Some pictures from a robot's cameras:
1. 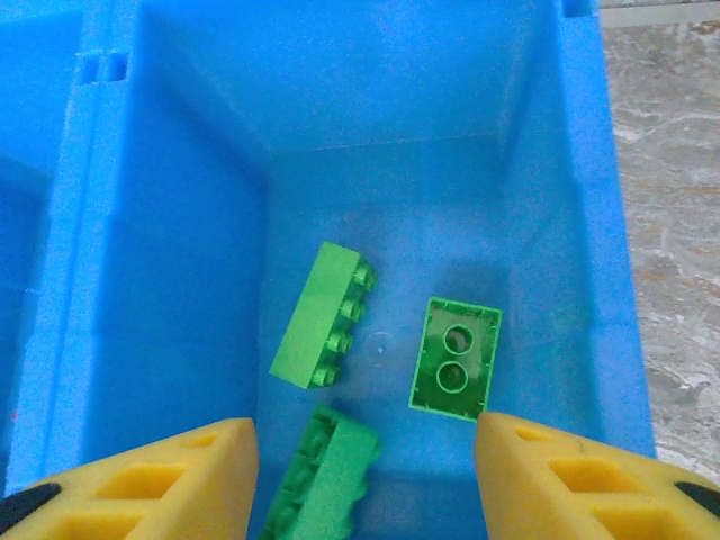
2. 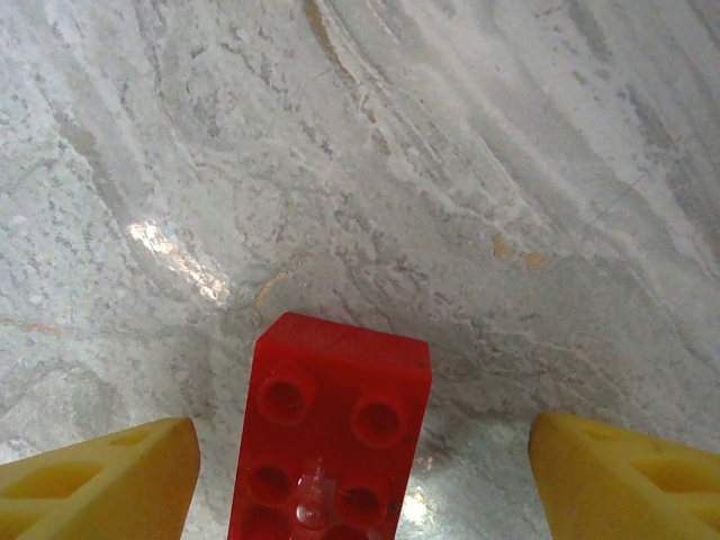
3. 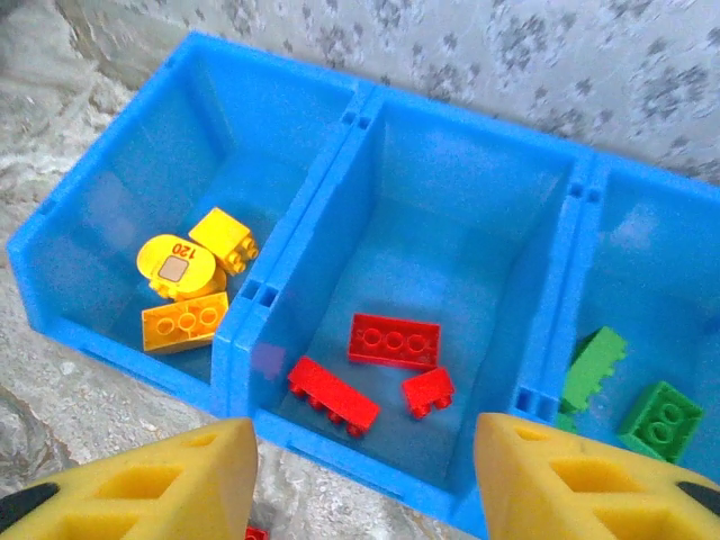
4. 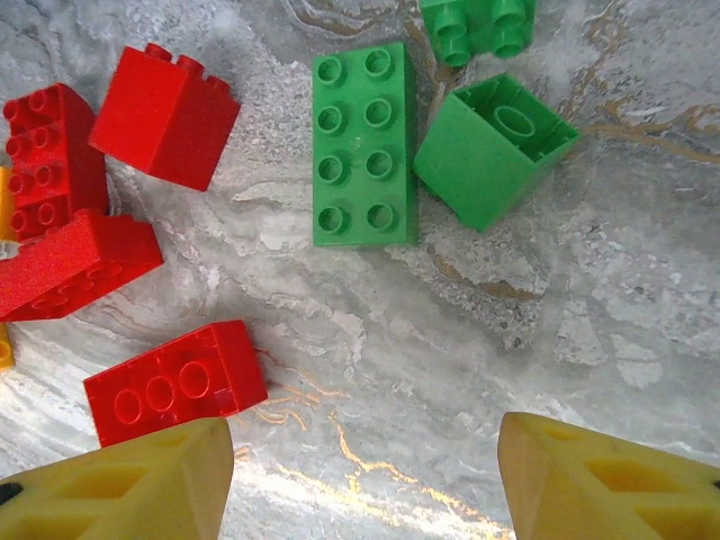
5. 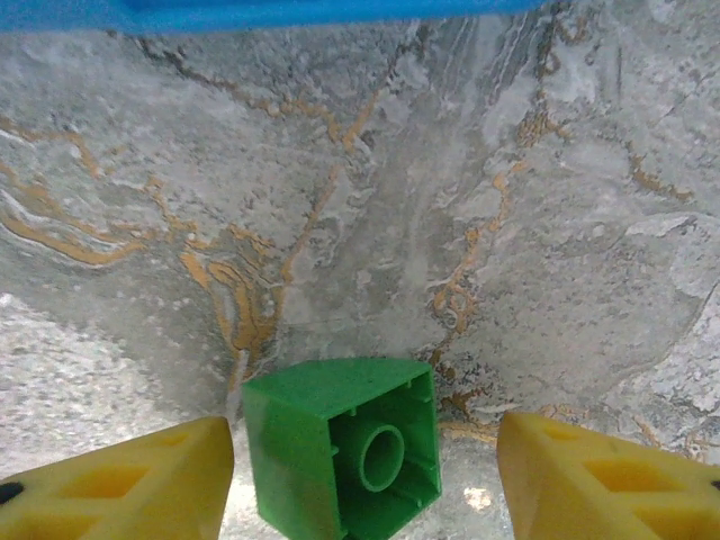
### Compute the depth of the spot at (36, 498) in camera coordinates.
61 millimetres.

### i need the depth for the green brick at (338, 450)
80 millimetres.

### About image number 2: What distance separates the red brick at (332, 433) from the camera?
78 millimetres.

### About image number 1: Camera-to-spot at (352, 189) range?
236 millimetres.

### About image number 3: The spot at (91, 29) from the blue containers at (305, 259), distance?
459 millimetres.

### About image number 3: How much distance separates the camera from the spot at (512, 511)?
73 millimetres.

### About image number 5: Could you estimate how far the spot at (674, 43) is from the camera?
99 millimetres.

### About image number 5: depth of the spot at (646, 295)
105 millimetres.

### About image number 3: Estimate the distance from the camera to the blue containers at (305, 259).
260 millimetres.

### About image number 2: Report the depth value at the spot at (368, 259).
91 millimetres.

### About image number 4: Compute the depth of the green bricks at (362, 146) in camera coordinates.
140 millimetres.

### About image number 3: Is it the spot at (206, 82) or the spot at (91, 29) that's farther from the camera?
The spot at (91, 29).

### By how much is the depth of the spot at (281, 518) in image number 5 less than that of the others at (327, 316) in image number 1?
98 millimetres.

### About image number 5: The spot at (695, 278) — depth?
105 millimetres.

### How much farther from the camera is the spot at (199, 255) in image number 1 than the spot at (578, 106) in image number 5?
83 millimetres.

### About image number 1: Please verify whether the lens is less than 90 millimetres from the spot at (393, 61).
Nope.

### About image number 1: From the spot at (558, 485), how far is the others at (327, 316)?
137 millimetres.

